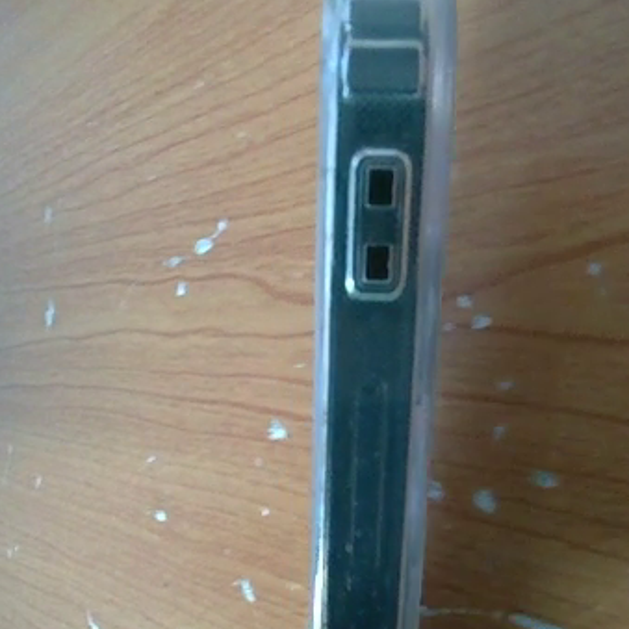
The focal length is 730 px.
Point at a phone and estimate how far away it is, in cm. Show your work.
Location: (386, 88)
Edges: (317, 424), (430, 427)
Size in pixels = √((430 - 317)² + (427 - 424)²) = 113 px
Real size ≈ 1.1 cm
Distance = focal length · real size / size in pixels = 730 · 1.1 / 113 = 7.1 cm
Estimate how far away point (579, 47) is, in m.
0.12
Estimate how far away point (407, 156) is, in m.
0.07
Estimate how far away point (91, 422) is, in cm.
26.3
